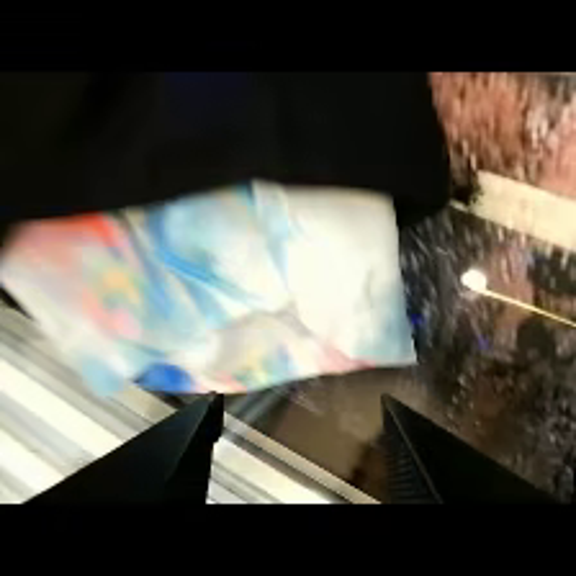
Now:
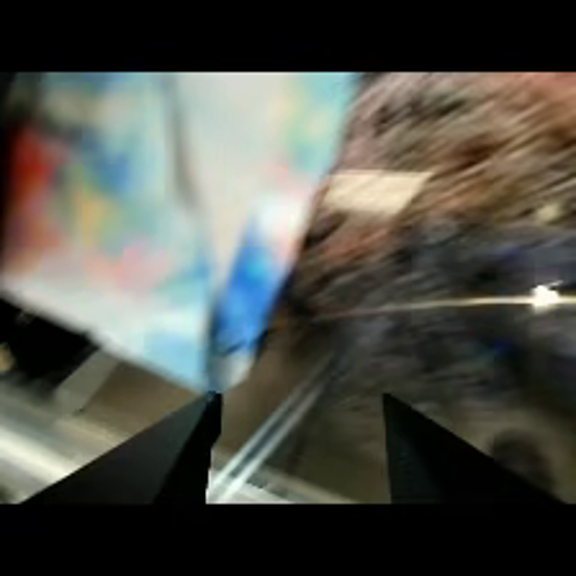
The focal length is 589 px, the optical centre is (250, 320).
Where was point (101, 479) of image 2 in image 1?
on the gripper
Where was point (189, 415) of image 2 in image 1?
on the gripper
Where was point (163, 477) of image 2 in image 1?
on the gripper
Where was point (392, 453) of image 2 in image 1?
on the gripper
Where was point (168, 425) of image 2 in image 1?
on the gripper
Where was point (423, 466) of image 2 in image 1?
on the gripper
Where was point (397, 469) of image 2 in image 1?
on the gripper
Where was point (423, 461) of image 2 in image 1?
on the gripper
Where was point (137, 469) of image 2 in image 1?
on the gripper
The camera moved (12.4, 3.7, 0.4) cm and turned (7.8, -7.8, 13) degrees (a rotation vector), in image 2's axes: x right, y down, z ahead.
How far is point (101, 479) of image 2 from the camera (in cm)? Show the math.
Match in image 1: it moves with the camera, so can't triangulate
Estimated depth ≈ 11.0 cm
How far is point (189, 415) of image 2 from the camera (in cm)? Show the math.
Match in image 1: it moves with the camera, so can't triangulate
Estimated depth ≈ 14.6 cm
